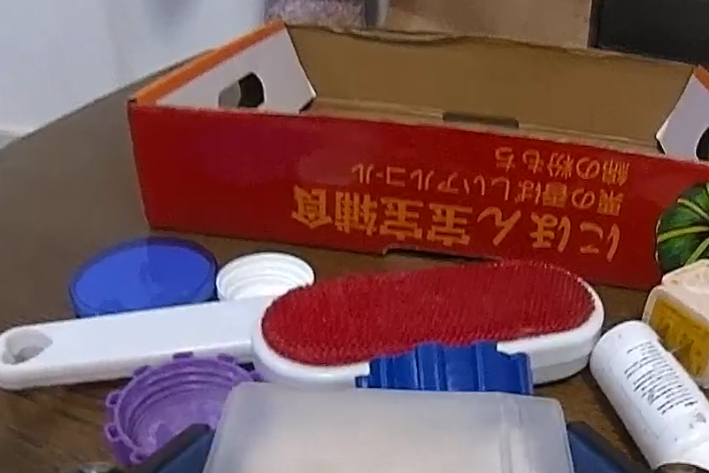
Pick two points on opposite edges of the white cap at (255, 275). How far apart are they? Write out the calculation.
Real size ≈ 4.1 cm
Edges: (216, 278), (313, 272)
Size in pixels = √((313 - 216)² + (278 - 272)²) = 97 px
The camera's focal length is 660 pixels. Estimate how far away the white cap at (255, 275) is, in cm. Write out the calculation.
Depth = focal length × real size / size in pixels = 660 × 4.1 / 97 = 27.9 cm
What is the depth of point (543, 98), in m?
0.483
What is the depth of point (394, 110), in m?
0.509
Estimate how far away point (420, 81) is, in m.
0.497
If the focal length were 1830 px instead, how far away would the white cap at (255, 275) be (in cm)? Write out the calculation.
Depth = focal length × real size / size in pixels = 1830 × 4.1 / 97 = 77.4 cm
